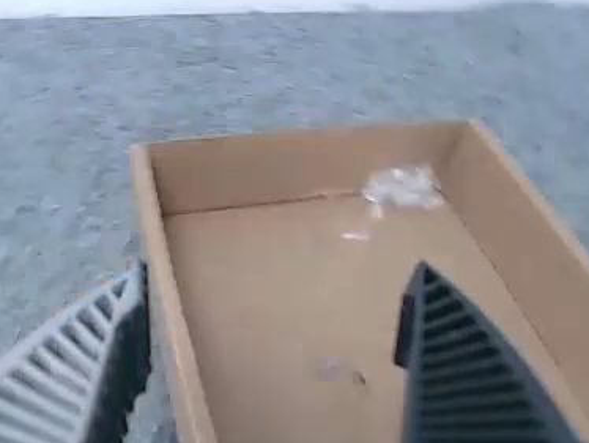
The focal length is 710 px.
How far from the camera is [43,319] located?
239 mm

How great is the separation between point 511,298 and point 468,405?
198 millimetres

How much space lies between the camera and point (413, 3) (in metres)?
0.47

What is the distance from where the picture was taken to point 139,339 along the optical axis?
118 mm

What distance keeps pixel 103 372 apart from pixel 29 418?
1.3 centimetres

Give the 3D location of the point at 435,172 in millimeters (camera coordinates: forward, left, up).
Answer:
(318, -61, 21)

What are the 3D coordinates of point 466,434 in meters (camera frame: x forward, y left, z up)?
(0.090, -0.020, -0.025)

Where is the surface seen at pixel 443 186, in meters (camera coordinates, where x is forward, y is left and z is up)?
(0.320, -0.064, 0.015)

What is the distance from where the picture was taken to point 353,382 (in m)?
0.25

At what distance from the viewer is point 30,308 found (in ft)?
0.79

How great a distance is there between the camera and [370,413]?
24.4cm

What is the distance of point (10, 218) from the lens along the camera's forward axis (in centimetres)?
26.3

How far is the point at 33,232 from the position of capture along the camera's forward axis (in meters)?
0.26

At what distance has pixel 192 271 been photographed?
265 mm
